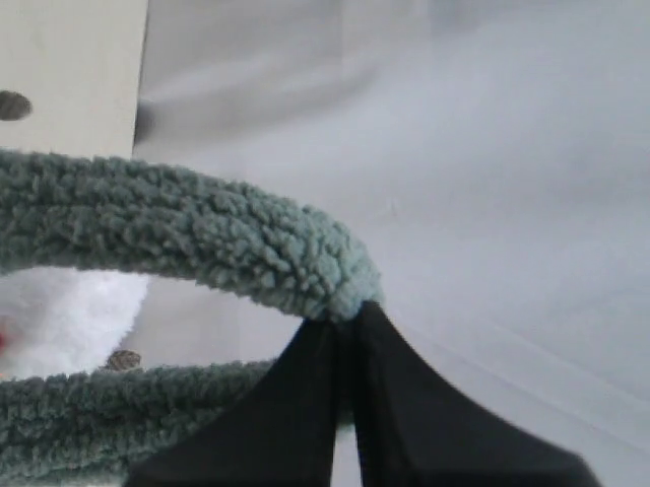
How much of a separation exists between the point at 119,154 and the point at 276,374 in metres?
0.480

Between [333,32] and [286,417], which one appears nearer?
[286,417]

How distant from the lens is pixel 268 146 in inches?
17.15

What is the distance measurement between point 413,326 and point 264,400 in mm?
315

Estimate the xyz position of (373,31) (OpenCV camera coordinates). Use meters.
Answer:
(0.041, -0.158, 0.414)

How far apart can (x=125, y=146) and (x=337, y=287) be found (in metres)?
0.468

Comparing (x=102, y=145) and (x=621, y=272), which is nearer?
(x=621, y=272)

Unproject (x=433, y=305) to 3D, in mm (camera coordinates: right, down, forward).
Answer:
(81, 62, 373)

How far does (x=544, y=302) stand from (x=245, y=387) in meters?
0.282

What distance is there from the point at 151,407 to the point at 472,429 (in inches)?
3.54

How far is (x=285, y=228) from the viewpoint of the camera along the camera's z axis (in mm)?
108

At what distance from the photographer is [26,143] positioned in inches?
15.93

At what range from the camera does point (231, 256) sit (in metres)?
0.101

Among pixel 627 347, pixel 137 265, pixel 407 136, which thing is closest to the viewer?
pixel 137 265

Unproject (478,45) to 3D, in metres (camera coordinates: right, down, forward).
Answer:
(0.118, -0.136, 0.385)

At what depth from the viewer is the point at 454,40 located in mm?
392

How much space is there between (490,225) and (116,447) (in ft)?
0.996

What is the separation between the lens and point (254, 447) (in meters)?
0.060

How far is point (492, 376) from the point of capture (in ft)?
1.160

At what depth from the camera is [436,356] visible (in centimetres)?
36.8

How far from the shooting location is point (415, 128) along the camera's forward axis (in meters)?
0.394

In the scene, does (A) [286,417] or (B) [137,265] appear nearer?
(A) [286,417]

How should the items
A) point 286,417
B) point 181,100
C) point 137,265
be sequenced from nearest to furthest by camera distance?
1. point 286,417
2. point 137,265
3. point 181,100
